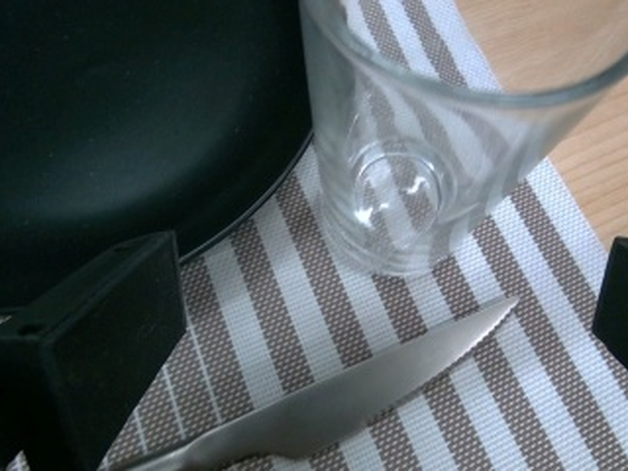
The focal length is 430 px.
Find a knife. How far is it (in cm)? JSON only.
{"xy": [326, 407], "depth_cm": 14.4}
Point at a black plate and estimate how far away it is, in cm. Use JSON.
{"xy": [81, 126], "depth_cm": 17.2}
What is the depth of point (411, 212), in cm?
10.0
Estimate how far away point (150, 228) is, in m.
0.153
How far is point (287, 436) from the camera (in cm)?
14.1
